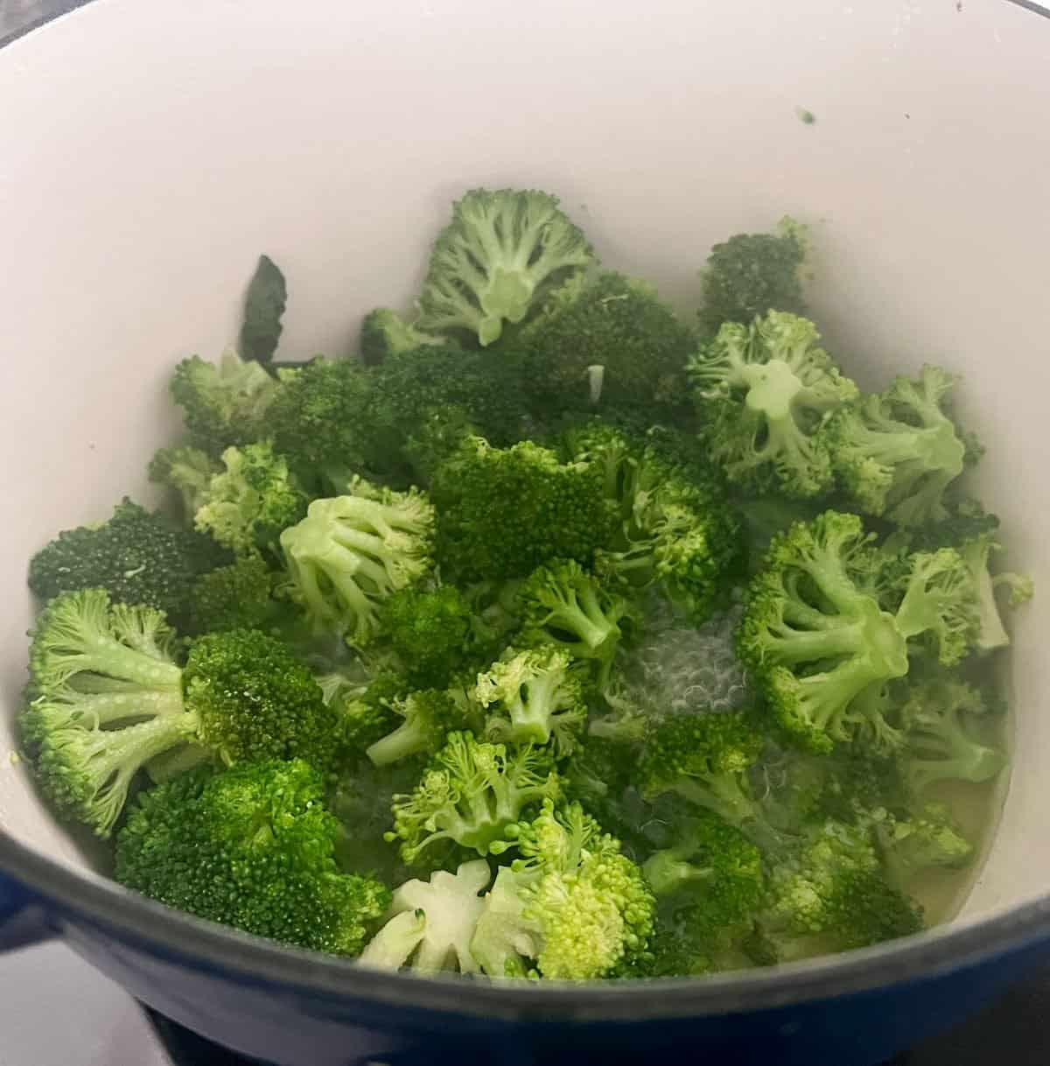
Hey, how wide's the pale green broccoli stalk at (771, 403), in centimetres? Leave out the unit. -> 4.5
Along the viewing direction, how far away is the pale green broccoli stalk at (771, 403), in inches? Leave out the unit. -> 16.7
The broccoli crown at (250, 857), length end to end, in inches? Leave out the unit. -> 2.2
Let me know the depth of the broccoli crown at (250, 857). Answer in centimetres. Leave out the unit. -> 35.0
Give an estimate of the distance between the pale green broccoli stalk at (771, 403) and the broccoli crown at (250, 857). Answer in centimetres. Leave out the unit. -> 17.2
